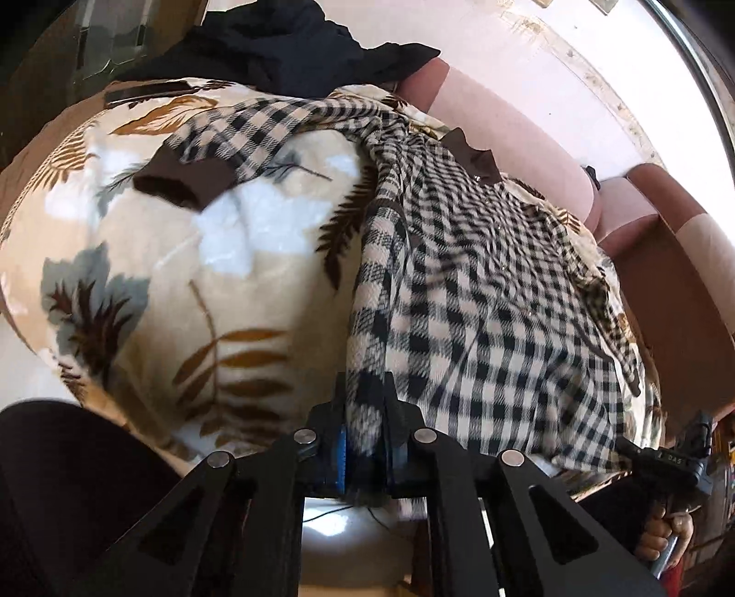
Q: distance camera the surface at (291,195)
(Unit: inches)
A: 9.2 in
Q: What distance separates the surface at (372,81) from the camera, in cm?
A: 52.0 cm
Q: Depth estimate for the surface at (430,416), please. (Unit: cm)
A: 16.9 cm
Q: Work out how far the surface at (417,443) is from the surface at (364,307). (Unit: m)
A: 0.064 m
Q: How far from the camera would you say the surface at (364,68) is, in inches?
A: 19.1 in
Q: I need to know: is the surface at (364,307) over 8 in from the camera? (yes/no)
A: no
